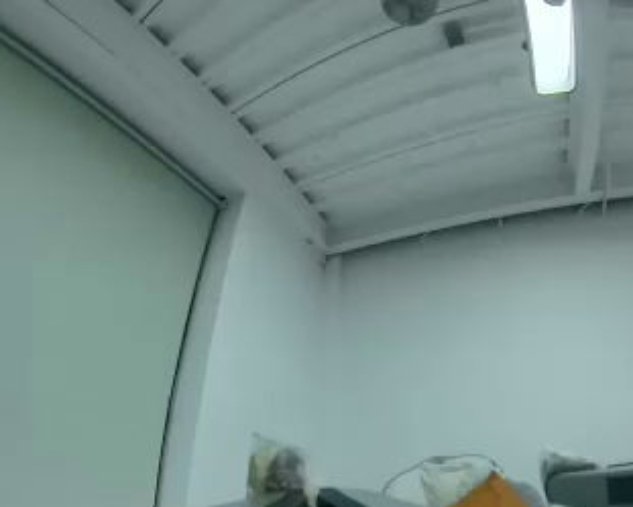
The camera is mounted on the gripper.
The depth of the spot at pixel x=416, y=339 is 1.98 m.
The depth of the spot at pixel x=45, y=247 is 1.00 m.
The distance between the lens and the spot at pixel x=51, y=163 is 1.11 m.
The actual distance between the spot at pixel x=334, y=304 and the spot at pixel x=522, y=446 is close to 1.62 m.
From the lens, the spot at pixel x=334, y=304 is about 2.40 m away.
The distance between the lens and the spot at pixel x=495, y=406 is 1.52 m.
From the spot at pixel x=51, y=163 to the spot at pixel x=96, y=483 it is 1.38 m.
In this image, the spot at pixel x=522, y=446 is behind the spot at pixel x=96, y=483 by roughly 0.50 m.
